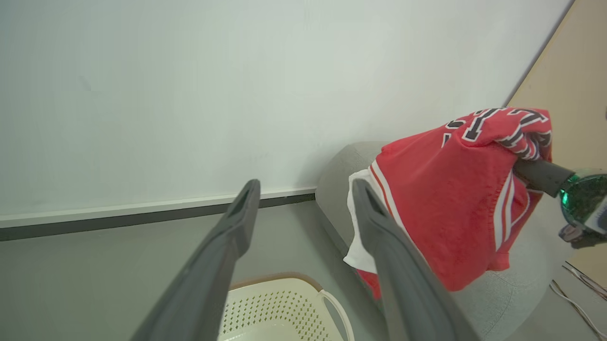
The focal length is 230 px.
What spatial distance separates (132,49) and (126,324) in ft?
1.757

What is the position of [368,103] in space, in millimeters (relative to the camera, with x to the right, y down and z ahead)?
(228, -277, 821)

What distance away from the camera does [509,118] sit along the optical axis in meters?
0.192

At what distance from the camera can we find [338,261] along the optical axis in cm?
75.6

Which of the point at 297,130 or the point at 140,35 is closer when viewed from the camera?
the point at 140,35

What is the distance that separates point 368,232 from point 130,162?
24.23 inches

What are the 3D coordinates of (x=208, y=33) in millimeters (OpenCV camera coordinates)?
(-201, -306, 468)

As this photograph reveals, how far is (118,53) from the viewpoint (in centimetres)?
40.9

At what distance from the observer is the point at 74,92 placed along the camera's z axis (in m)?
0.403

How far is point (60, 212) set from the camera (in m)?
0.492

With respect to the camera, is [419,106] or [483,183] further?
[419,106]

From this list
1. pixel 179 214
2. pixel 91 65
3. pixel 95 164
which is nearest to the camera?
pixel 91 65

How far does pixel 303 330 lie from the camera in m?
0.482

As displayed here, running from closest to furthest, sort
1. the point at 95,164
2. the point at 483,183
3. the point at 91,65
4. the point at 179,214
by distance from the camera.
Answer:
the point at 483,183 < the point at 91,65 < the point at 95,164 < the point at 179,214

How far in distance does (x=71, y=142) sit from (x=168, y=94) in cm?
21.5

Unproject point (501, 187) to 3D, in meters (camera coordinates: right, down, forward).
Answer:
(0.176, 0.007, 0.200)

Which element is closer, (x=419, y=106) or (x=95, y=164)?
(x=95, y=164)

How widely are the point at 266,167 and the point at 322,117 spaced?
246 millimetres

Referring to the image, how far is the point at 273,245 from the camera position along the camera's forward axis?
2.400ft

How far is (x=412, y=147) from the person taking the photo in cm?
24.5

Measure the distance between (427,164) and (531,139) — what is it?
0.088 metres

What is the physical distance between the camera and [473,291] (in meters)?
0.414

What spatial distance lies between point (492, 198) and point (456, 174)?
36 mm
